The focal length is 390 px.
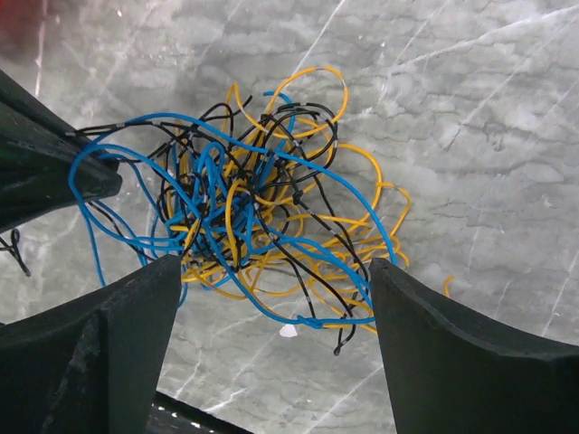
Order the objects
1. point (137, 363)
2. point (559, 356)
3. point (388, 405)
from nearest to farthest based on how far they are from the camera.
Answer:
point (559, 356) → point (137, 363) → point (388, 405)

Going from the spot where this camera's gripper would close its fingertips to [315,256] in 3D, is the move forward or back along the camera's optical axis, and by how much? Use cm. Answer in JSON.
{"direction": "forward", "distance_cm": 4.7}

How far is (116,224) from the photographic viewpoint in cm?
22.1

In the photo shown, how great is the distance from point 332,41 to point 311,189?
68mm

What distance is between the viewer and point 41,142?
12.9 centimetres

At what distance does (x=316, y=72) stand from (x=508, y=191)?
102mm

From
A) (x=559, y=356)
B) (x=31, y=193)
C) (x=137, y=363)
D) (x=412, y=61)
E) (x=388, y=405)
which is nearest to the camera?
(x=559, y=356)

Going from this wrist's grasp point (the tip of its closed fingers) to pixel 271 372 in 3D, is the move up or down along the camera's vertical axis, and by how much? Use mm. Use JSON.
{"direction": "down", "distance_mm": 70}

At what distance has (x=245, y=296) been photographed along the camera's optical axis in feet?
0.696

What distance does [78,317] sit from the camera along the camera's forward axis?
84mm

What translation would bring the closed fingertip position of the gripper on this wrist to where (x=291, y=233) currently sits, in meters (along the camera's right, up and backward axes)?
(0.007, 0.010, -0.050)

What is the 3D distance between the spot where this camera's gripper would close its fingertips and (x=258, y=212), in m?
0.045

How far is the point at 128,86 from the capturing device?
0.201 metres

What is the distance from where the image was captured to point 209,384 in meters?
0.231

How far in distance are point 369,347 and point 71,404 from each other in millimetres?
157

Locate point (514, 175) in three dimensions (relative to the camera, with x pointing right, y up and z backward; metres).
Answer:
(0.099, 0.018, -0.172)

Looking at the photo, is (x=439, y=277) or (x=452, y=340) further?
(x=439, y=277)

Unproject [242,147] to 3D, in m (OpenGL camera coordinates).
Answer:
(-0.023, 0.033, -0.188)

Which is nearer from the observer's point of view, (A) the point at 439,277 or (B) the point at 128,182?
(A) the point at 439,277

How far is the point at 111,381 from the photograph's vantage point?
0.301ft

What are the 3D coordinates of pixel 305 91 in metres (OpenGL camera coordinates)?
(0.007, 0.059, -0.183)

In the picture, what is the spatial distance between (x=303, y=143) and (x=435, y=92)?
0.206 ft

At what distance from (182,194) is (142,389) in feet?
0.307

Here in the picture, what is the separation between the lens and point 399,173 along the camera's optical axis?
0.182 meters

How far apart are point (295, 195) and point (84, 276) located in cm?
14.1

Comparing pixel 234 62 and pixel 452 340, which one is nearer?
pixel 452 340

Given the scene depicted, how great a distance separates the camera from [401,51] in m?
0.171
